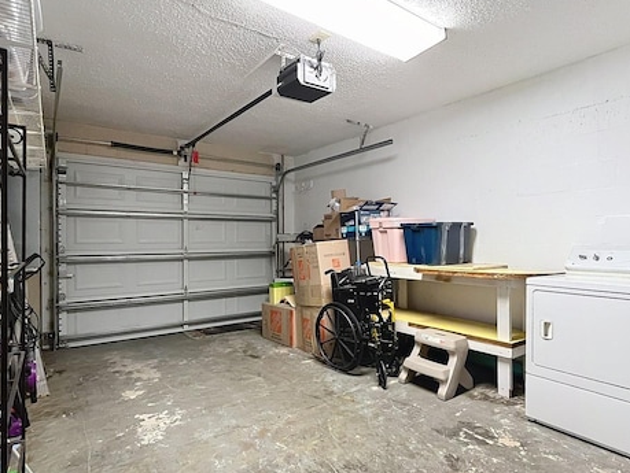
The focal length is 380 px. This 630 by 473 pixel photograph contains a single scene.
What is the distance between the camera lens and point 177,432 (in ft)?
7.64

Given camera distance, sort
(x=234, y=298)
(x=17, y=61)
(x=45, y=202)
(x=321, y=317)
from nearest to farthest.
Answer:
(x=17, y=61) → (x=321, y=317) → (x=45, y=202) → (x=234, y=298)

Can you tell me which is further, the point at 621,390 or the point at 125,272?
the point at 125,272

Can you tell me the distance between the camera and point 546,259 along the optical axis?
3.01 meters

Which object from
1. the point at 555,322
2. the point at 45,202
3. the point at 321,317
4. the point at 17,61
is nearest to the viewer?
the point at 17,61

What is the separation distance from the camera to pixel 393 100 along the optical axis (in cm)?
373

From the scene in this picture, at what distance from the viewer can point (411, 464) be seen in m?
1.91

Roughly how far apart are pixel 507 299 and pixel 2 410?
2.85 meters

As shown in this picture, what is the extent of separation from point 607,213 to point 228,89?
3.21m

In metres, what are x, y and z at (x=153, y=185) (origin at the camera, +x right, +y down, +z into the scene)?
(-2.07, -0.64, 5.05)

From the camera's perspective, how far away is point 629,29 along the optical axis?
7.85 ft

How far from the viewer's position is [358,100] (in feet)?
12.3

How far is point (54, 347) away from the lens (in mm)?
4359

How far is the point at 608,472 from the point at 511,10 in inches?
100

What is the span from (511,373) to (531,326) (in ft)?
1.83

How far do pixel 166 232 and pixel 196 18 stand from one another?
3251 mm

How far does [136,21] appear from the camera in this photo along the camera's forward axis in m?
2.41

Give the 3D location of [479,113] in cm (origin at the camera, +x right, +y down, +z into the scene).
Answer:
(154, -114, 353)

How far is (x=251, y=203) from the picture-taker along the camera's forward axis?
19.0ft

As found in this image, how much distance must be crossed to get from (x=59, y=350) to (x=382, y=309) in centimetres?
363

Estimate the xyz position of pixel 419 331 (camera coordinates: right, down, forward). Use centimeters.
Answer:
(90, 82, 320)

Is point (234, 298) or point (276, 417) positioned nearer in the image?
point (276, 417)

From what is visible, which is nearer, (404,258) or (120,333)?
(404,258)
